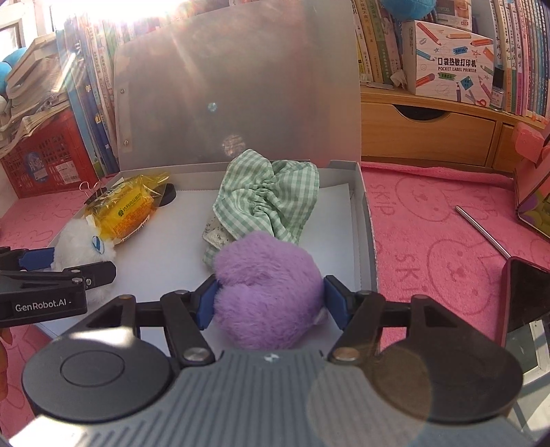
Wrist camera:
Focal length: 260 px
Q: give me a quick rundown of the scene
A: A gripper with two dark jaws is holding or closing around a fuzzy purple ball over a pale, shallow tray. The tray also has a green checked cloth and a shiny yellow packet in it. Behind it are a grey panel, a row of books or folders, a wooden drawer and a patterned box.
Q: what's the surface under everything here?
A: It's a pinkish-red tabletop or cloth.
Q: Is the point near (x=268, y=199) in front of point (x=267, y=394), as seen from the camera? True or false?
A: false
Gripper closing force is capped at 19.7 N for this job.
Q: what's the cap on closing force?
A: 19.7 N
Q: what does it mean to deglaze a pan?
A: Loosening the browned bits with liquid
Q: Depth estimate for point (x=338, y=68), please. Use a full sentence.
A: Seen from the camera, point (x=338, y=68) lies at a depth of 22.2 centimeters.
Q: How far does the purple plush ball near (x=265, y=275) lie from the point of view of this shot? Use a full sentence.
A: The purple plush ball near (x=265, y=275) sits 12.8 centimeters from the camera.
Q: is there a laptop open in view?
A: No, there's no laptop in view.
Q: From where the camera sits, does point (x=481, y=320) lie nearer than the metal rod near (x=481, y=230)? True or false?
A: true
